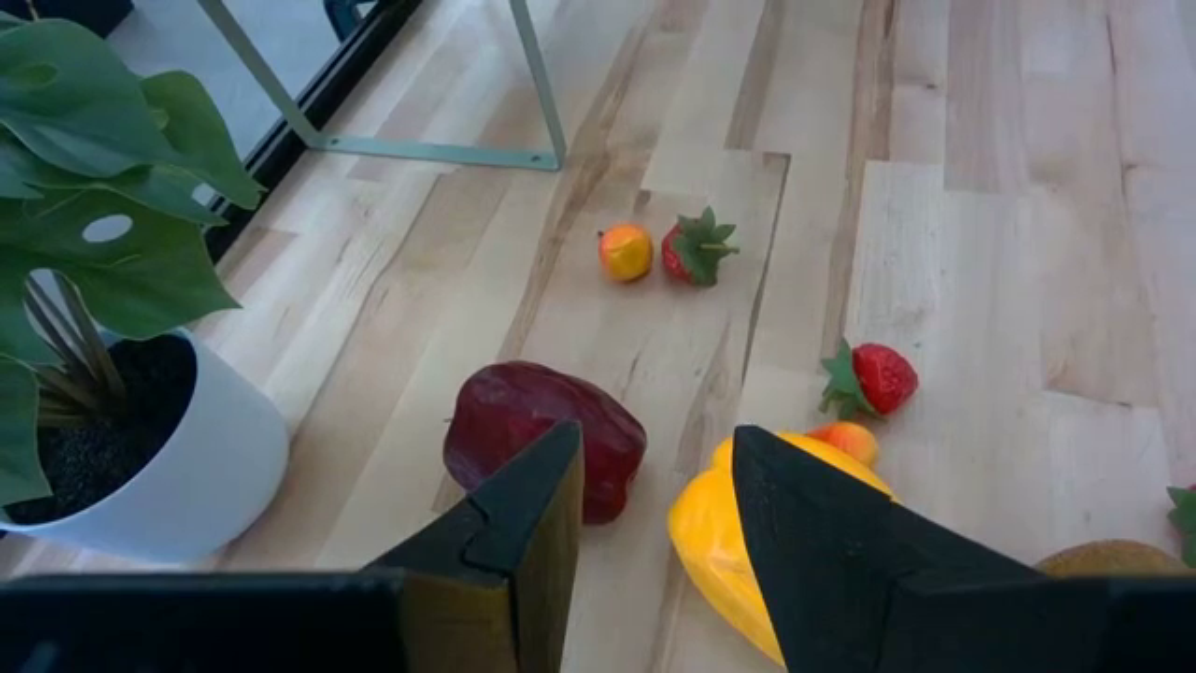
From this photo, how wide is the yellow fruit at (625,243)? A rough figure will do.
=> 1 in
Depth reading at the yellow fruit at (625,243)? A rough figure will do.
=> 13 in
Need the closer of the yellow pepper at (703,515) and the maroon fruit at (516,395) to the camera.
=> the yellow pepper
